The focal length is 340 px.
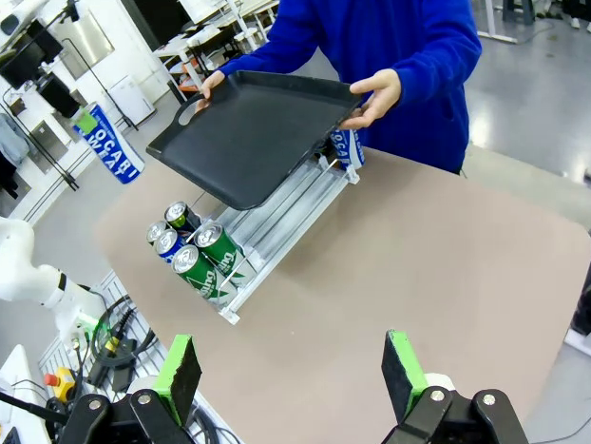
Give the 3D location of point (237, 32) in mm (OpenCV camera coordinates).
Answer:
(-596, -1930, 3127)

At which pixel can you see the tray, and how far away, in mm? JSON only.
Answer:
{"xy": [249, 137], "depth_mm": 595}

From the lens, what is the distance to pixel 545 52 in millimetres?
2125

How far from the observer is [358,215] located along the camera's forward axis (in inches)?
24.97

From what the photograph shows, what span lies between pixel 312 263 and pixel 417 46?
0.488m

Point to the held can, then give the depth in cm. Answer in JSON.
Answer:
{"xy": [107, 151], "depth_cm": 44.1}

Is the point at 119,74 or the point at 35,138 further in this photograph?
the point at 119,74

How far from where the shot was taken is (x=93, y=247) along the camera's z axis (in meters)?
2.618

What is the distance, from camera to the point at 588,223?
4.077ft

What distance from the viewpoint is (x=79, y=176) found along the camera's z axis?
376.8 centimetres

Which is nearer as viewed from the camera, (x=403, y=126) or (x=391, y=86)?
(x=391, y=86)

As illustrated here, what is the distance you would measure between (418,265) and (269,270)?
10.38 inches

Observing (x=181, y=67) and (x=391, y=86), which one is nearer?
(x=391, y=86)

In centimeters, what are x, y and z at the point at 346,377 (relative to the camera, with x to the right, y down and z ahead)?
(7.3, 22.3, 45.7)

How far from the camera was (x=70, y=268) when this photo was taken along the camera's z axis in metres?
2.566

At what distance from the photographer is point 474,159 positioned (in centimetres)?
172.5

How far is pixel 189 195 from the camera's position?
2.891 ft

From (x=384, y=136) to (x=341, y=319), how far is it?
18.80 inches

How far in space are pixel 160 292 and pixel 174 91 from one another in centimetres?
332.7
